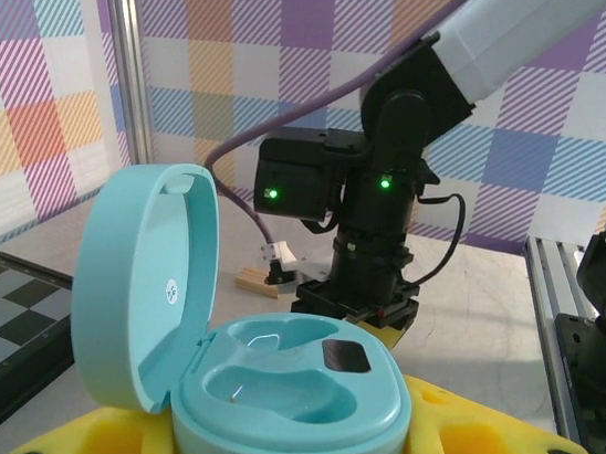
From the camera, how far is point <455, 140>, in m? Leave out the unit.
0.685
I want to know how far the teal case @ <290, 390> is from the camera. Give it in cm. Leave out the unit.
7.1
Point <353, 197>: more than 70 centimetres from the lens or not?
No
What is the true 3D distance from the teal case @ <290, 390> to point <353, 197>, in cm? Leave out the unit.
27.3
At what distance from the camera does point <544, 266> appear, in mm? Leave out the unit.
625
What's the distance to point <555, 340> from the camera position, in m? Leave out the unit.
0.482
